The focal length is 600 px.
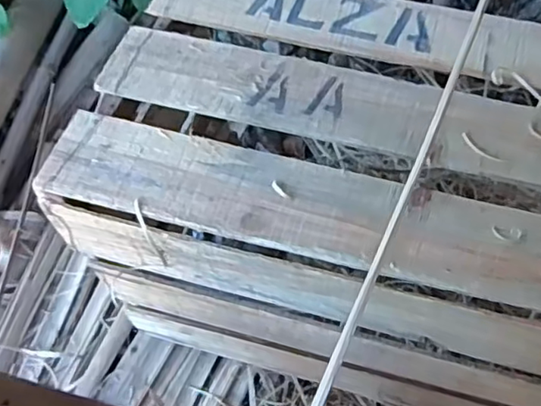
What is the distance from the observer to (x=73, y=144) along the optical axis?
0.589 metres

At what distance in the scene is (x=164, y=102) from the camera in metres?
0.613

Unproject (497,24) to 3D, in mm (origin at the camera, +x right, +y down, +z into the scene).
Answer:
(247, -191, 640)

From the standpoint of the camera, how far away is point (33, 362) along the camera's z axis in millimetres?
843

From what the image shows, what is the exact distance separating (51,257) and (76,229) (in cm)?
34.8

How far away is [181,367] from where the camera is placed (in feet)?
2.769

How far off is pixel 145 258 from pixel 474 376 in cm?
35.5

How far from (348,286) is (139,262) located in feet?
0.736

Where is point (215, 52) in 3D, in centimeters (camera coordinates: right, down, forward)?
(-5.5, -15.5, 64.2)

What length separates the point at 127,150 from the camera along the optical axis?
23.01 inches

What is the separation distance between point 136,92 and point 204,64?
0.246ft

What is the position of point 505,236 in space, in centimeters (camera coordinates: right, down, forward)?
(19.9, 2.9, 48.8)

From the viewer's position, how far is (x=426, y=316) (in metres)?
0.512

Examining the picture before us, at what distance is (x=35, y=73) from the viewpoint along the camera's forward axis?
3.503 ft

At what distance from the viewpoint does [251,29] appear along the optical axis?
26.15 inches

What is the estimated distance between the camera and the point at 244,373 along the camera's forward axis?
0.823m
